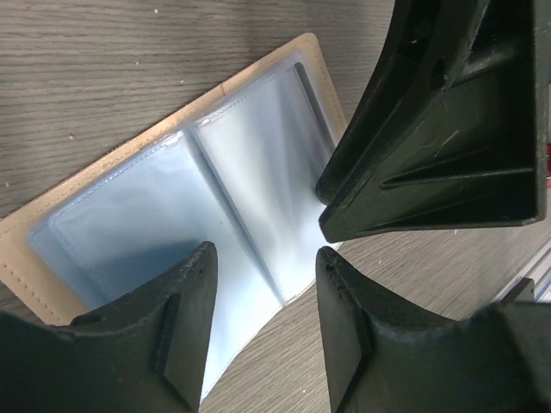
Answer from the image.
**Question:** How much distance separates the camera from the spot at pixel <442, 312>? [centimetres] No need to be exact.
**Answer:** I'd say 31 cm.

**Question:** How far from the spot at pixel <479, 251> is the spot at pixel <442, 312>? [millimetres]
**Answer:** Roughly 82 mm in a straight line.

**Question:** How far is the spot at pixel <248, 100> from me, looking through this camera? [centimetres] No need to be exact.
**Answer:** Maybe 16 cm.

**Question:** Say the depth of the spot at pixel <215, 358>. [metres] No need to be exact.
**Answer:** 0.16 m from the camera.

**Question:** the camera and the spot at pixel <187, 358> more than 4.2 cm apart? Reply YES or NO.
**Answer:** YES

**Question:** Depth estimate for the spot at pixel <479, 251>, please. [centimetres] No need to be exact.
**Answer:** That's 35 cm.

